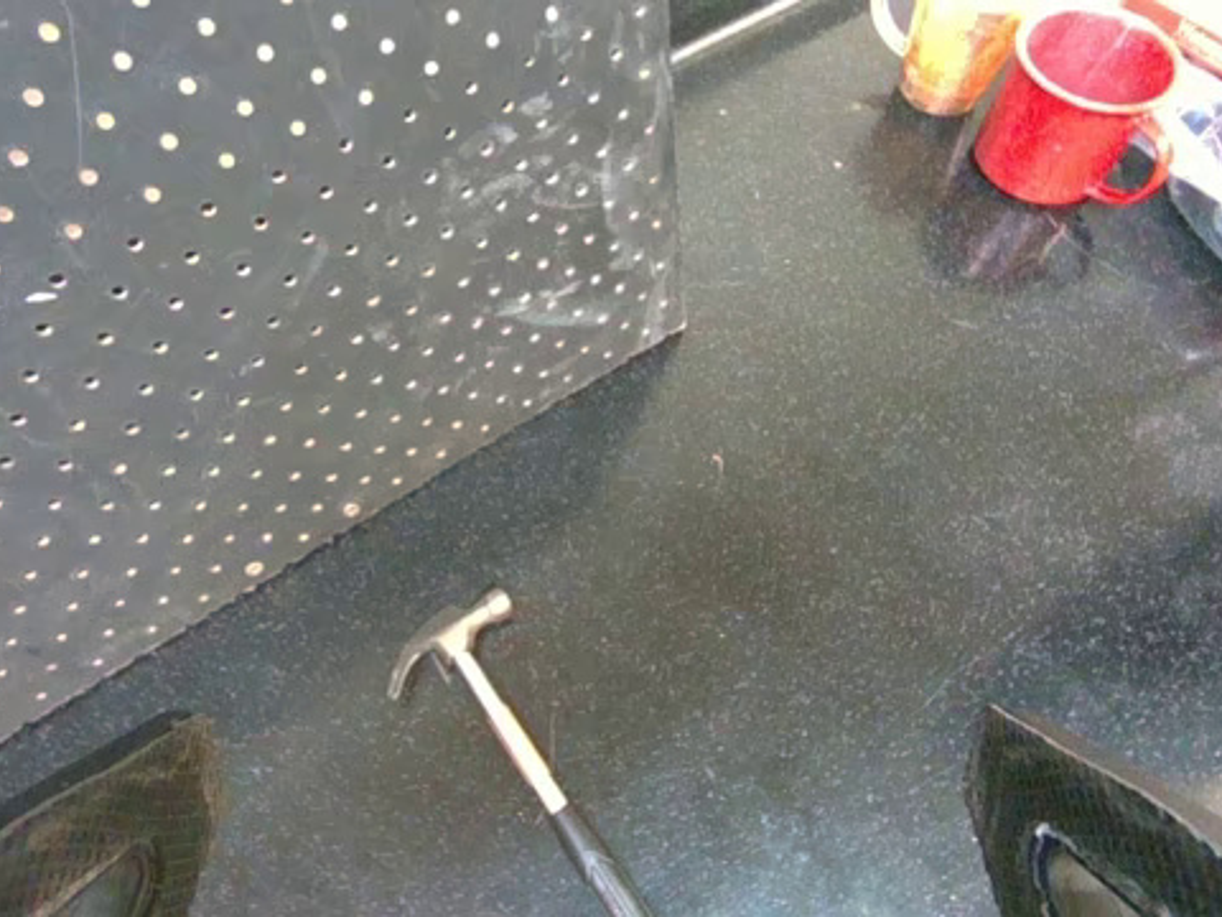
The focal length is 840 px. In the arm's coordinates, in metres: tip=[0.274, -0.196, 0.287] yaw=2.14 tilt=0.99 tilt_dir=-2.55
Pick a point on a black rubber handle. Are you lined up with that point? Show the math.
Black rubber handle: at (602, 869)
Where the gripper would land, going straight down: (610, 857)
Gap right in the picture ≈ -0.003 m
Gap up in the picture ≈ -0.004 m
Picture right, in the arm's axes = (cos(yaw), sin(yaw)) = (cos(2.14), sin(2.14)) = (-0.539, 0.842)
Picture up, in the arm's axes = (-sin(yaw), cos(yaw)) = (-0.842, -0.539)
Move = gap right × picture right + gap up × picture up = -0.003 × (-0.539, 0.842) + (-0.004) × (-0.842, -0.539) = (0.005, 0.000) m
Target = tip + move = (0.274, -0.196) + (0.005, 0.000) = (0.279, -0.196) m
Distance to move = √(0.005² + 0.000²) = 0.005 m
Lined up (within 0.02 m)? 0.005 < 0.02, so yes
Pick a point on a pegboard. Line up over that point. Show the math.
Pegboard: at (222, 245)
Where the gripper would land, going straight down: (610, 857)
Gap right in the picture ≈ -0.136 m
Gap up in the picture ≈ 0.179 m
Picture right, in the arm's axes = (cos(yaw), sin(yaw)) = (cos(2.14), sin(2.14)) = (-0.539, 0.842)
Picture up, in the arm's axes = (-sin(yaw), cos(yaw)) = (-0.842, -0.539)
Move = gap right × picture right + gap up × picture up = -0.136 × (-0.539, 0.842) + 0.179 × (-0.842, -0.539) = (-0.077, -0.211) m
Target = tip + move = (0.274, -0.196) + (-0.077, -0.211) = (0.197, -0.407) m
Distance to move = √((-0.077)² + (-0.211)²) = 0.225 m
Lined up to begin with (within 0.02 m)? 0.225 ≥ 0.02, so no
